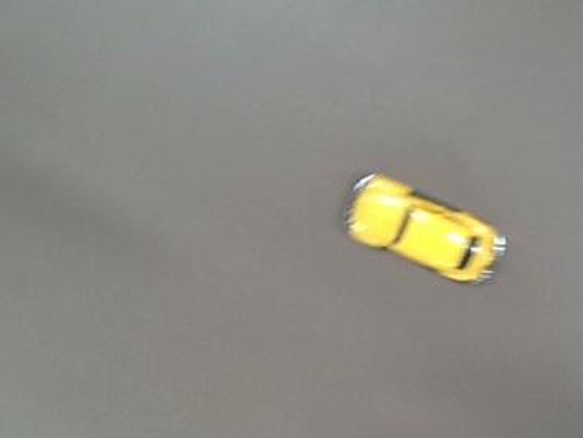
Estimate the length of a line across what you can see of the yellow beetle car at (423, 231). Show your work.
Real size ≈ 4.6 cm
Edges: (412, 259), (436, 200)
Size in the image = √((436 - 412)² + (259 - 200)²) = 64 px
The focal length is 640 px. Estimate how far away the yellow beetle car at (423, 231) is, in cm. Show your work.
Distance = focal length × real size / size in the image = 640 × 4.6 / 64 = 46.0 cm
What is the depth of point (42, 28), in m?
0.461
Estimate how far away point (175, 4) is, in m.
0.449
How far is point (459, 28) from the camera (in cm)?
43.7
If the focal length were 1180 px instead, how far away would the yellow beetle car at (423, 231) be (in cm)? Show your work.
Distance = focal length × real size / size in the image = 1180 × 4.6 / 64 = 84.8 cm
